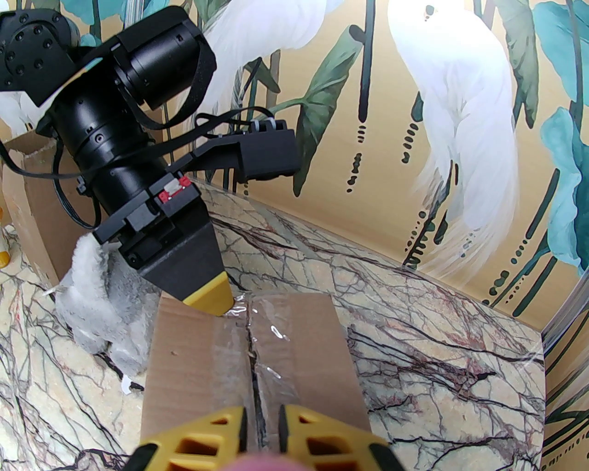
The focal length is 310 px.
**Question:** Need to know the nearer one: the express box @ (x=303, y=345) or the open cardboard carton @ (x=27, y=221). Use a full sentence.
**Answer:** Between the express box @ (x=303, y=345) and the open cardboard carton @ (x=27, y=221), the one that comes first in depth is the express box.

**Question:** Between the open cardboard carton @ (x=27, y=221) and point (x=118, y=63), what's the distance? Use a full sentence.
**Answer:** A straight line from the open cardboard carton @ (x=27, y=221) to point (x=118, y=63) would be 25.2 centimeters long.

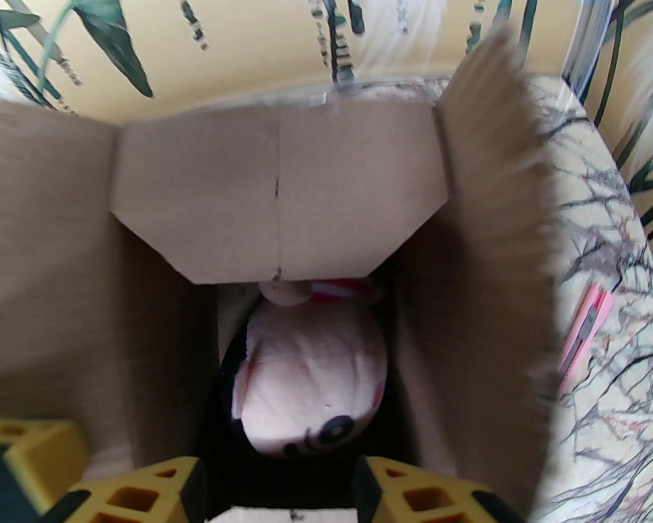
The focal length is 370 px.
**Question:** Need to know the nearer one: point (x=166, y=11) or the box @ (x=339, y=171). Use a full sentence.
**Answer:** Between point (x=166, y=11) and the box @ (x=339, y=171), the one that comes first in depth is the box @ (x=339, y=171).

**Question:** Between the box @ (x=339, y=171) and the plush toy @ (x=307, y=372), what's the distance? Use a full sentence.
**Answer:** A straight line from the box @ (x=339, y=171) to the plush toy @ (x=307, y=372) would be 10.4 centimeters long.

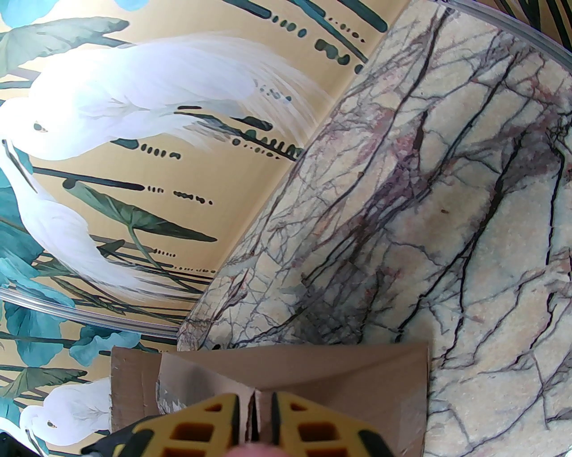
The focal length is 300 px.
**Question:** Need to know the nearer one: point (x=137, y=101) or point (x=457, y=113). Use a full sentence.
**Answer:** Between point (x=137, y=101) and point (x=457, y=113), the one that comes first in depth is point (x=457, y=113).

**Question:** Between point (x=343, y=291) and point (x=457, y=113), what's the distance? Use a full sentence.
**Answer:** A straight line from point (x=343, y=291) to point (x=457, y=113) would be 23.9 centimeters long.

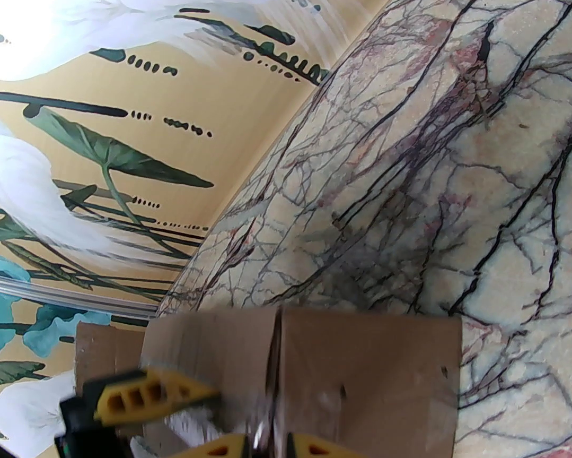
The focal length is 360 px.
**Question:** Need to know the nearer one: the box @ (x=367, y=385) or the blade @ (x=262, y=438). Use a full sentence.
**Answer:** Between the box @ (x=367, y=385) and the blade @ (x=262, y=438), the one that comes first in depth is the blade.

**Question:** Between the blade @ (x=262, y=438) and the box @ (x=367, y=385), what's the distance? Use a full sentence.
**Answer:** A straight line from the blade @ (x=262, y=438) to the box @ (x=367, y=385) would be 6.0 centimeters long.

